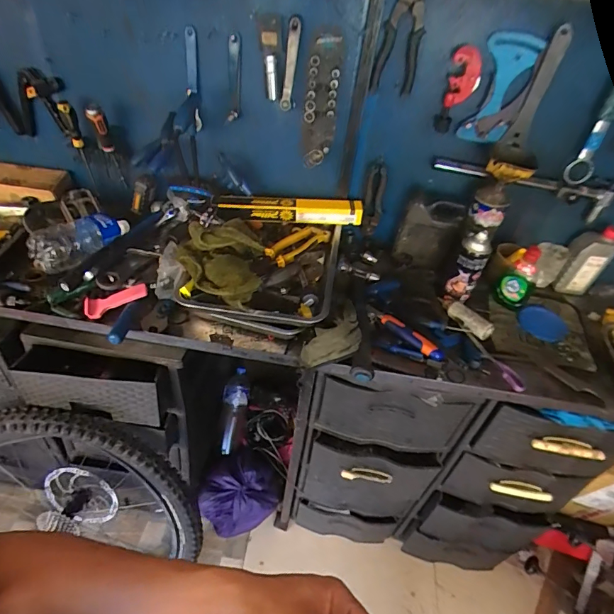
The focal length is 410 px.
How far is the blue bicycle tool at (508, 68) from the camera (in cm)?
79.7
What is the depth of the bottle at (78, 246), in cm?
87.9
